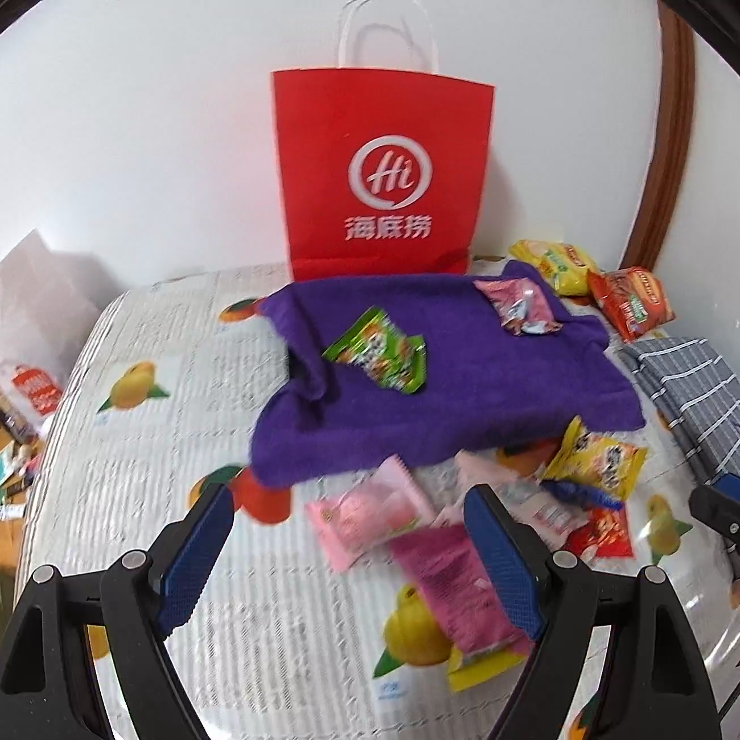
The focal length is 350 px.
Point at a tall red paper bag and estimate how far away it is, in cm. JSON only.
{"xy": [381, 152], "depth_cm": 28.5}
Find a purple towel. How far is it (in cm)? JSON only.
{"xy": [495, 389], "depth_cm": 31.2}
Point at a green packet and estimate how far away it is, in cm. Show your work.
Position in the image: (394, 361)
Endpoints: (369, 376), (395, 325)
Size in the image = √((395 - 369)² + (376 - 325)²) = 57 px
Real size ≈ 4.9 cm
Distance = focal length × real size / size in the image = 350 × 4.9 / 57 = 30.1 cm
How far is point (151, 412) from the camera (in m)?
0.30
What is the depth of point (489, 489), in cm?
10.3
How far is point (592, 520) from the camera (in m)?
0.21
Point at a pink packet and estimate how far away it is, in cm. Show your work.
Position in the image: (384, 507)
Endpoints: (319, 540), (417, 486)
Size in the image = √((417 - 319)² + (540 - 486)²) = 112 px
Real size ≈ 7.6 cm
Distance = focal length × real size / size in the image = 350 × 7.6 / 112 = 23.8 cm
